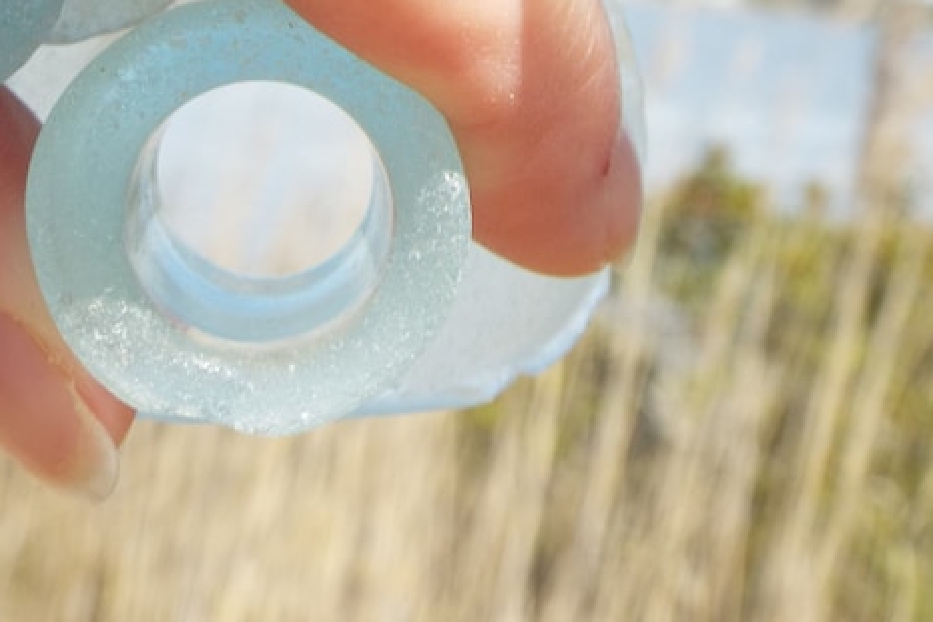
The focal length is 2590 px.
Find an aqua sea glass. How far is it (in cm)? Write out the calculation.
Position in the image: (291, 322)
Opposite edges: (39, 159), (562, 352)
Size in the image = √((562 − 39)² + (352 − 159)²) = 557 px
True size ≈ 3.3 cm
Depth = focal length × true size ÷ size in the image = 2590 × 3.3 ÷ 557 = 15.3 cm
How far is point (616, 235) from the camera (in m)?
0.167
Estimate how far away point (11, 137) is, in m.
0.174
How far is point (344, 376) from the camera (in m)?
0.151
